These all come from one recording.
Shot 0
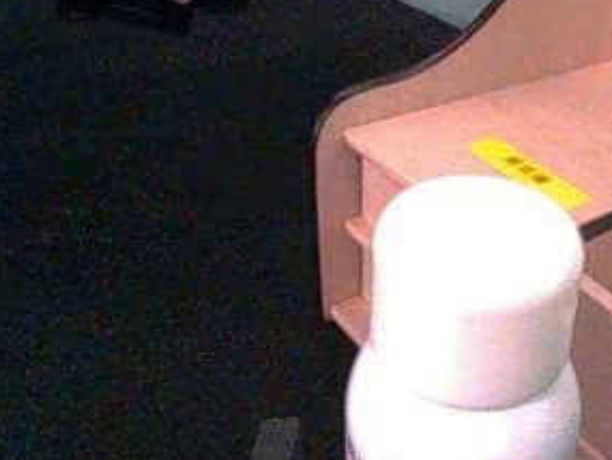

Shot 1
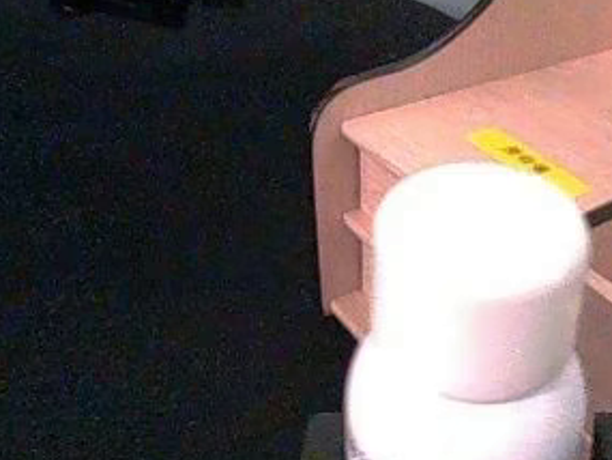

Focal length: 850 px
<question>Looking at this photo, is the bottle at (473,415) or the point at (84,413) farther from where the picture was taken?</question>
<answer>point at (84,413)</answer>
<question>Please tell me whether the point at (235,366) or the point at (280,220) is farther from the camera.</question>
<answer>point at (280,220)</answer>
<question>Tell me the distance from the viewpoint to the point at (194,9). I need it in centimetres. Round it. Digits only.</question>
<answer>64</answer>
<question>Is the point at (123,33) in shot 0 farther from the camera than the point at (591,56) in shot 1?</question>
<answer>yes</answer>
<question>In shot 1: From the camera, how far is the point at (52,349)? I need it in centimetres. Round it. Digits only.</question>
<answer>33</answer>
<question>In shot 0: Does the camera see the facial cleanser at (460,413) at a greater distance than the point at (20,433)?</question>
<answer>no</answer>
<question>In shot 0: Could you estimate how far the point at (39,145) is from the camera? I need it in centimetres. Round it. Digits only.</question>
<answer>47</answer>
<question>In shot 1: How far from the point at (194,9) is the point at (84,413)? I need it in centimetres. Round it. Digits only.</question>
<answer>40</answer>
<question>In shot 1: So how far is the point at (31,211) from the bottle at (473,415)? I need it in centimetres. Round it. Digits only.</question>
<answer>32</answer>
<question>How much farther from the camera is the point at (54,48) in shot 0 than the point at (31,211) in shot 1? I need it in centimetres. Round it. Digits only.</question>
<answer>18</answer>
